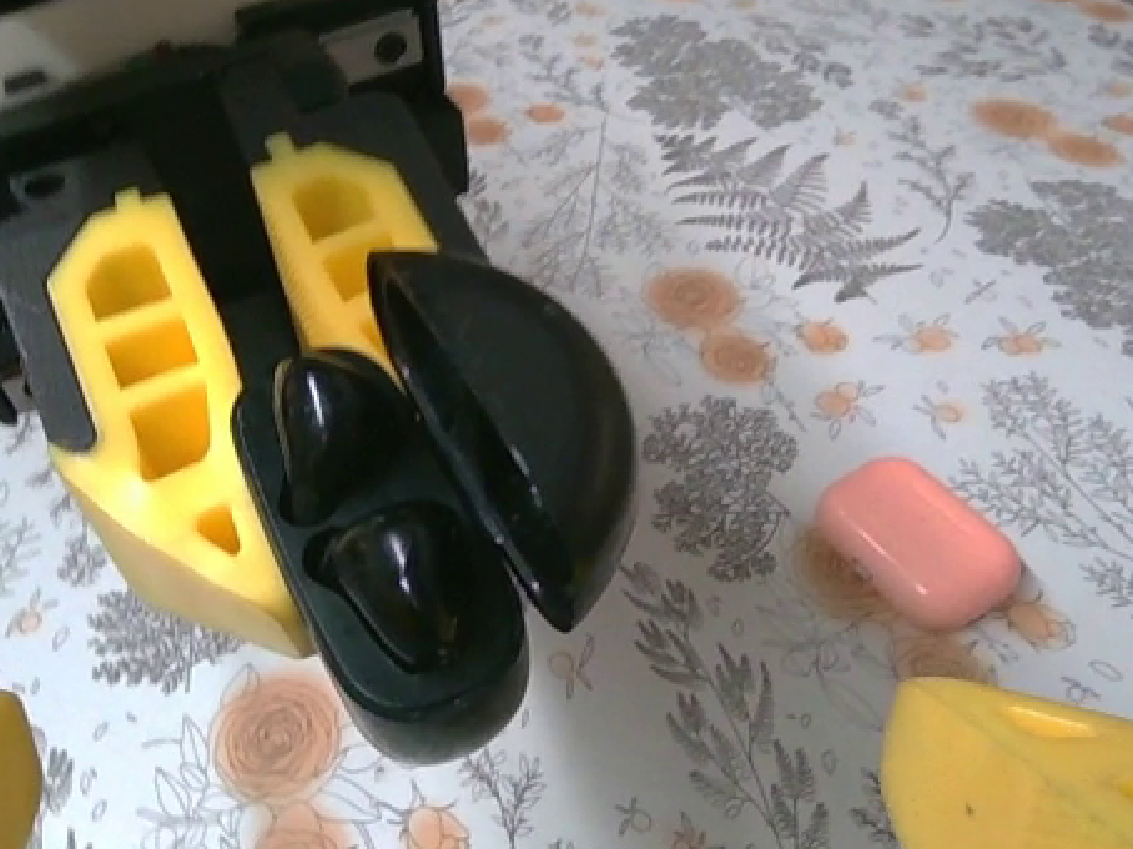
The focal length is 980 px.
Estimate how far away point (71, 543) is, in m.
0.355
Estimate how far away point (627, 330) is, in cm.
41.8
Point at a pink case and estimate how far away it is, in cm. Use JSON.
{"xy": [932, 555], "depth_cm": 30.3}
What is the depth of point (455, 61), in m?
0.612
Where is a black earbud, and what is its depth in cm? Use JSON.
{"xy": [345, 418], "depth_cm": 10.4}
